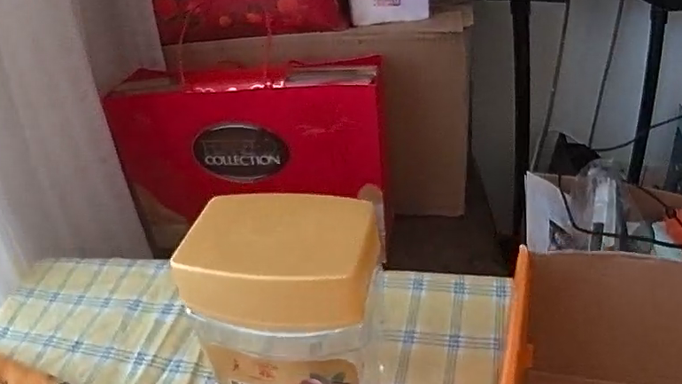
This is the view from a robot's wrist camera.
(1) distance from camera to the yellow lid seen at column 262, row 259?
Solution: ~23.3 centimetres
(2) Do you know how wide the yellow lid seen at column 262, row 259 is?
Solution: ~9.1 centimetres
